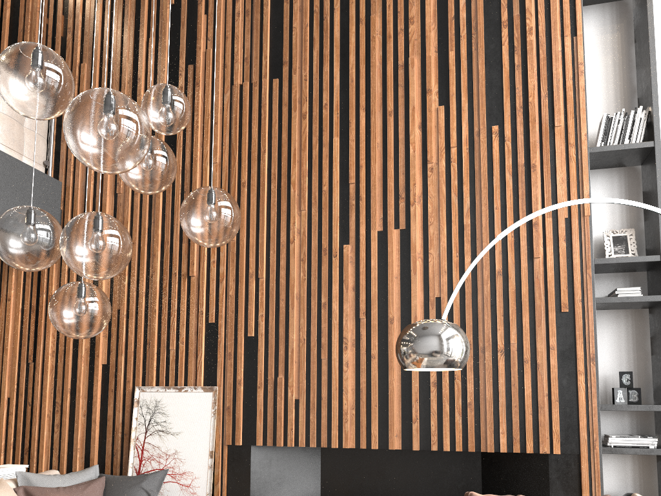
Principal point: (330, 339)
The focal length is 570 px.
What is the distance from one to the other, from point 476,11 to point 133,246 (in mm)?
3242

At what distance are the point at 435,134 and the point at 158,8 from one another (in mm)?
2763

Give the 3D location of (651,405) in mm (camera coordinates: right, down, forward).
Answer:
(2161, 443, 3801)

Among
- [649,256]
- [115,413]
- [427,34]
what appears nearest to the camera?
[649,256]

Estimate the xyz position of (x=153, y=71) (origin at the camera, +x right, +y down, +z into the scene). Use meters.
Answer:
(-1.53, -2.32, 4.87)

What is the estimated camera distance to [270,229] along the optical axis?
446 centimetres

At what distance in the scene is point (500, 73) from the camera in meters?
4.13

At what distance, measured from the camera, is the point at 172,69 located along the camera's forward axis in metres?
4.84

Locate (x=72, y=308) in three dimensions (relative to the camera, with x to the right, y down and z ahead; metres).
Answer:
(-1.01, -0.12, 2.22)

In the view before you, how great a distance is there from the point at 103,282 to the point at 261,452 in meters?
1.97

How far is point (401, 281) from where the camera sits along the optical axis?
4.16 metres

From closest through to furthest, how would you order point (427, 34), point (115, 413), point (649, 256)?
point (649, 256), point (427, 34), point (115, 413)

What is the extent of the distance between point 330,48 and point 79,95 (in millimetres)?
3424

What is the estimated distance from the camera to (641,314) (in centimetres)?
418

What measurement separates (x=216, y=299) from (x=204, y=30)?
7.61 ft

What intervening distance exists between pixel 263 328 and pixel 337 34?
2.39 m

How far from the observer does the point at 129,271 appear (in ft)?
15.6

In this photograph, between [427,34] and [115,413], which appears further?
[115,413]

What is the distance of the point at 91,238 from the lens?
188cm

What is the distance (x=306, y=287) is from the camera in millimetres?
4337

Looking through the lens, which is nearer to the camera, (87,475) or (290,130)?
(87,475)

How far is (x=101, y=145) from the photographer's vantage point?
155cm
